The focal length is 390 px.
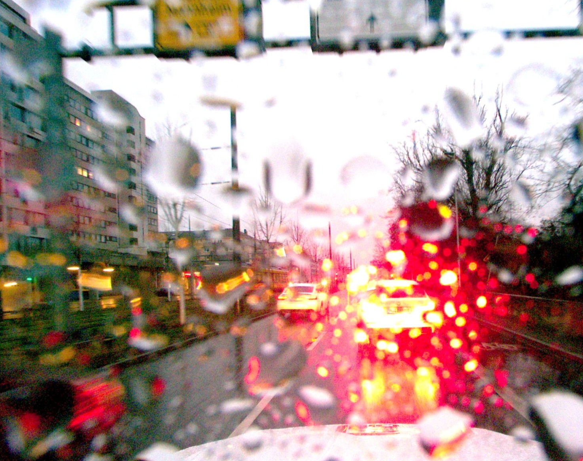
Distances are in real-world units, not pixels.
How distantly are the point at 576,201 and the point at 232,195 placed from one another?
14254 mm

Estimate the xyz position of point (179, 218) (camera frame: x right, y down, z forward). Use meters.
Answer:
(-3.42, -0.31, 13.15)

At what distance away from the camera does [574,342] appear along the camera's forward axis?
7.34 metres

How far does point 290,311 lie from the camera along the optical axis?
14.8m

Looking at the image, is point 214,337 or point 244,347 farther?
point 214,337

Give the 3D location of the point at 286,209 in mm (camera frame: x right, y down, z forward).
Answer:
(-192, -1132, 22744)

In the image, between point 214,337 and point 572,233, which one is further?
point 572,233

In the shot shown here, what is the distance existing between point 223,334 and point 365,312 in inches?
191

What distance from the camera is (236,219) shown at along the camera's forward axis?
17983 millimetres

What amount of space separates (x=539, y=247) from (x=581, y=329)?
7673 millimetres

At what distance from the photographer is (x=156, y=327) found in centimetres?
1348

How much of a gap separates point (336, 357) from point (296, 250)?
2503 cm

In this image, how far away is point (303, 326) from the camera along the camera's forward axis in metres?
14.7

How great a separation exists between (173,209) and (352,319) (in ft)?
24.3

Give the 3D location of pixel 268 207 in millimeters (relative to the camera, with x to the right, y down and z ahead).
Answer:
(-1197, -1245, 23034)

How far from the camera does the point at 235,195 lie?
18.1 meters

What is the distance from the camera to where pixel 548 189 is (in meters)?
13.4

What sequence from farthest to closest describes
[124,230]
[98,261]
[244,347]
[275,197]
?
[124,230] > [98,261] > [275,197] > [244,347]

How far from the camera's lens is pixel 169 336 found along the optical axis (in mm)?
10821

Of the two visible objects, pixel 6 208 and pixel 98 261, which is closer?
pixel 6 208

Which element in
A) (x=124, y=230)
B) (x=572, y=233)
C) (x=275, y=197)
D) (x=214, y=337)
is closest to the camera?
(x=214, y=337)

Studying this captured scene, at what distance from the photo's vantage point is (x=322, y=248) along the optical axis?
5249cm

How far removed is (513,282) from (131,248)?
76935mm
